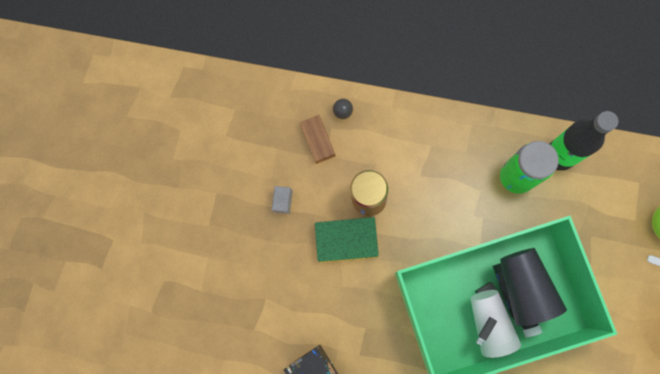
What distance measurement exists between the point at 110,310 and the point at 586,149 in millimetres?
900

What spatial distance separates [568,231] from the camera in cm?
100.6

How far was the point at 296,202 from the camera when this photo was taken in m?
1.145

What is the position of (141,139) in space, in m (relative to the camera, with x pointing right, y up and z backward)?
(-0.375, 0.095, -1.189)

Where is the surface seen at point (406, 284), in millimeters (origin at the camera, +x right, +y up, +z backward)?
(141, -178, -1102)

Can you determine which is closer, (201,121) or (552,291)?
(552,291)

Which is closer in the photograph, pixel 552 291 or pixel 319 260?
pixel 552 291

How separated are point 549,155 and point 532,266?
183mm

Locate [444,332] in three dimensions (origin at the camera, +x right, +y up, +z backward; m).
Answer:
(0.206, -0.263, -1.082)

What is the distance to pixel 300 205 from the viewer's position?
114.4 centimetres

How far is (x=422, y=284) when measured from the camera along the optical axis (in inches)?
43.29

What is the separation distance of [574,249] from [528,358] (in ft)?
0.646

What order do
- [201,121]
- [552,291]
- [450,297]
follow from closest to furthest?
1. [552,291]
2. [450,297]
3. [201,121]

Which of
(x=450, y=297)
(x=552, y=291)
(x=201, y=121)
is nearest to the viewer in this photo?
(x=552, y=291)

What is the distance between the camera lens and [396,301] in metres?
1.101

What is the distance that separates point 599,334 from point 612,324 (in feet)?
0.094

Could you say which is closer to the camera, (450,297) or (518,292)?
(518,292)

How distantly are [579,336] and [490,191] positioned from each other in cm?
29.4

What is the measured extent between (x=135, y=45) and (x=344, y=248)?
599 millimetres

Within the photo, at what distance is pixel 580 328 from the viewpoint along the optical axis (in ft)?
3.501

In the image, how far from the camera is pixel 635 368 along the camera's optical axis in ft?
3.451

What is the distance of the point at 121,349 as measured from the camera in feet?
3.677

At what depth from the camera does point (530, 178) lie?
3.248ft
